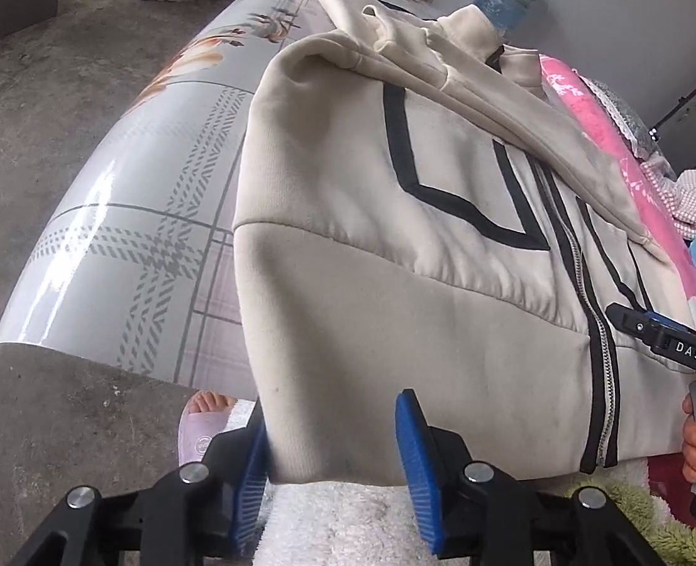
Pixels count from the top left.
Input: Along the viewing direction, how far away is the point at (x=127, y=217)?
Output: Roughly 13.6 centimeters from the viewpoint.
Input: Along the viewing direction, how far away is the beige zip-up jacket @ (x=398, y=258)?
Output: Roughly 17.1 centimeters from the viewpoint.
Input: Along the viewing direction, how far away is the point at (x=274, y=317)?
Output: Roughly 12.4 centimeters from the viewpoint.
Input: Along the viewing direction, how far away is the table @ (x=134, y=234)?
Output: Roughly 13.4 centimeters from the viewpoint.
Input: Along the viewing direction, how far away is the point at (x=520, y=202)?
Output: Roughly 25.8 centimeters from the viewpoint.
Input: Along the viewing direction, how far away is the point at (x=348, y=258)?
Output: Roughly 15.6 centimeters from the viewpoint.
